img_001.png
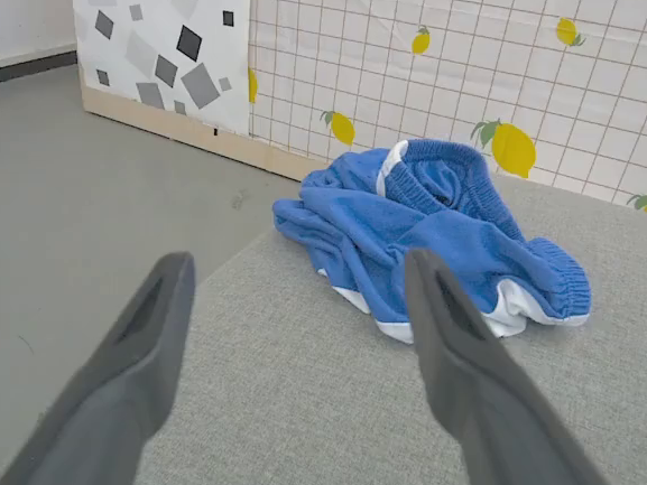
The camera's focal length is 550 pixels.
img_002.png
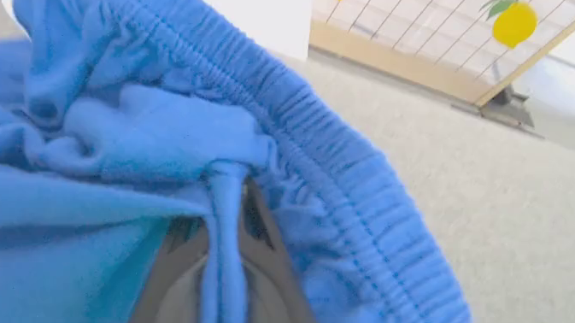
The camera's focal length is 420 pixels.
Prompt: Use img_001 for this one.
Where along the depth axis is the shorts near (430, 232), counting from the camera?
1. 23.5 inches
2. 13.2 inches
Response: 2.

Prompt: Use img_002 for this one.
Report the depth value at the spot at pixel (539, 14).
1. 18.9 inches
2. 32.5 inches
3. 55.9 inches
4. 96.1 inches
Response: 2.

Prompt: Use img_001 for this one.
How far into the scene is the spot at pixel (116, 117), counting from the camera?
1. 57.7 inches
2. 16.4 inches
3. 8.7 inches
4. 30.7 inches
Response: 1.

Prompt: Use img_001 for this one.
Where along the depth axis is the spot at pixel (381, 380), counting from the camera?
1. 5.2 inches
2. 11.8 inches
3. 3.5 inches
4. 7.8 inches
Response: 2.

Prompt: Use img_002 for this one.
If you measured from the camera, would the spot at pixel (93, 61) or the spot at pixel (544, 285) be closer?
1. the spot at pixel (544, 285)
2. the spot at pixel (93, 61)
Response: 2.

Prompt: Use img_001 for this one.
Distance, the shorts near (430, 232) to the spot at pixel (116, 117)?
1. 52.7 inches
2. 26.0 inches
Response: 1.

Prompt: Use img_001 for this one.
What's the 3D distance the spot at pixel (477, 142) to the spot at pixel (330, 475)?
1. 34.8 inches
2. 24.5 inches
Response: 1.

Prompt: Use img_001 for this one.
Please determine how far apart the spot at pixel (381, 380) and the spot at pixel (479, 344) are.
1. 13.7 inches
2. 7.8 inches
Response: 2.

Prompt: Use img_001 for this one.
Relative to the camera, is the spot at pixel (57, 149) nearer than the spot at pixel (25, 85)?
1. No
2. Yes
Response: 2.

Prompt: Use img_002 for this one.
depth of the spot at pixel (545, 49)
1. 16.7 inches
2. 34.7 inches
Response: 2.

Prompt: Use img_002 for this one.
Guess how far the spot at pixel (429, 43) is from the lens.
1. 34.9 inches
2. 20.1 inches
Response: 1.

